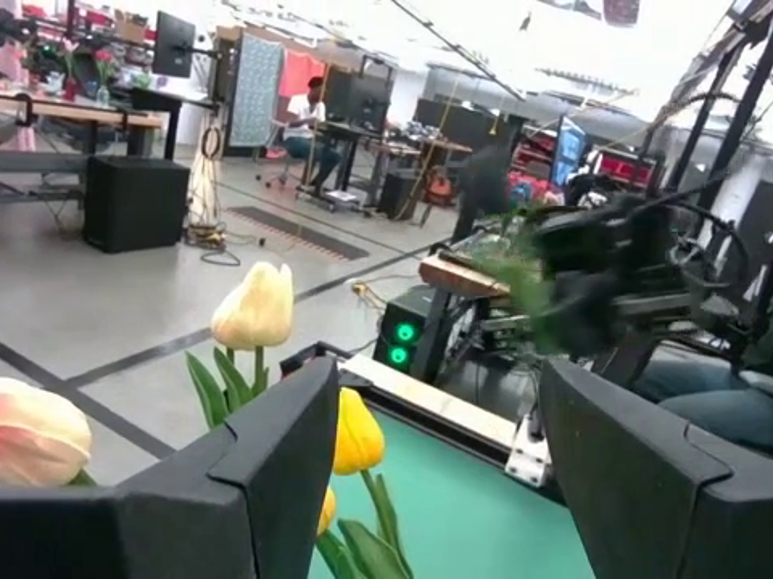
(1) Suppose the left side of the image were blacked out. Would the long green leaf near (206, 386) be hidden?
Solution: Yes.
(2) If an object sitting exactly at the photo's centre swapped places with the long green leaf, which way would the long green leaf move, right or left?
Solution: Right.
